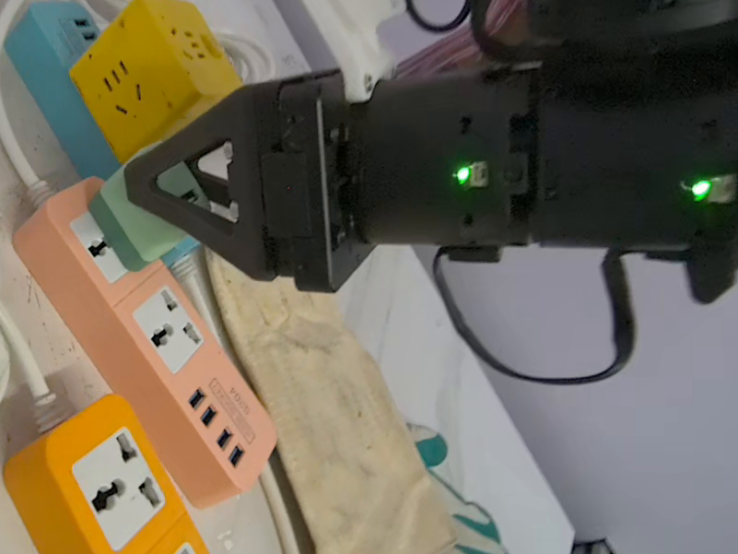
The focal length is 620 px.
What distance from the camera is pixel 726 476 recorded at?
0.70 metres

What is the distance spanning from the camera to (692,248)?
208 mm

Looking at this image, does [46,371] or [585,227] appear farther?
[46,371]

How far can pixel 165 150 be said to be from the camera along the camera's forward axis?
243 millimetres

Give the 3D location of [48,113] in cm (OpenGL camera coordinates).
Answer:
(-18.1, 8.8, -31.7)

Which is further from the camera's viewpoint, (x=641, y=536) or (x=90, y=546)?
(x=641, y=536)

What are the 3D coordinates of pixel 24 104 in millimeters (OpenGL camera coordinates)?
(-191, 92, -309)

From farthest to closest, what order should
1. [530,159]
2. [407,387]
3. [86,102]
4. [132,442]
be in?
1. [407,387]
2. [86,102]
3. [132,442]
4. [530,159]

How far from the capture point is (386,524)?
399 mm

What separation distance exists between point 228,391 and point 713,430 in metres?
0.54

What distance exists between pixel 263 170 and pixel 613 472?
611mm

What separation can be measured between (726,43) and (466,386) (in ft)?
1.59

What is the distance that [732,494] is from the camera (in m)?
0.70

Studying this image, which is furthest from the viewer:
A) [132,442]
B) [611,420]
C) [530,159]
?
[611,420]

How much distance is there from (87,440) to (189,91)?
6.20 inches

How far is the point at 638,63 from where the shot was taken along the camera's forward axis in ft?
0.65

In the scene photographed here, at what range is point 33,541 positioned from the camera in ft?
0.72

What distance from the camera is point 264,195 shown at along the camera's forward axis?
8.69 inches

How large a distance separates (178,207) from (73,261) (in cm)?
6.1

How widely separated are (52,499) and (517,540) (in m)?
0.45

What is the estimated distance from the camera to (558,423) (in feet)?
2.41

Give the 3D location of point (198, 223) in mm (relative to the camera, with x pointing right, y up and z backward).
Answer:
(-69, 20, -242)

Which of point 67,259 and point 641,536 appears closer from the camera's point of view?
point 67,259
